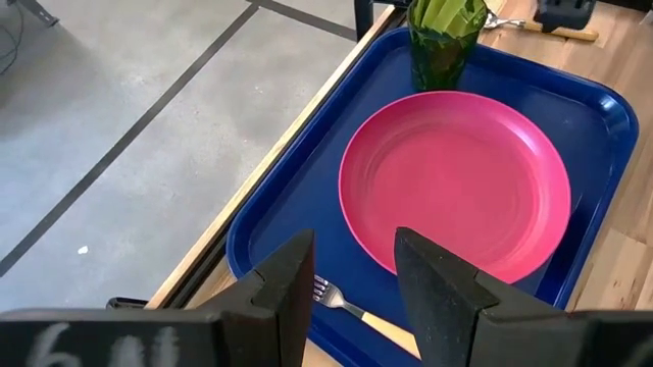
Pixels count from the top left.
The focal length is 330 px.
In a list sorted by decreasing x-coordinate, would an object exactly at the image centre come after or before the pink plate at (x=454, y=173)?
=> After.
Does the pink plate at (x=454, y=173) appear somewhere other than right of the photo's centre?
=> No.
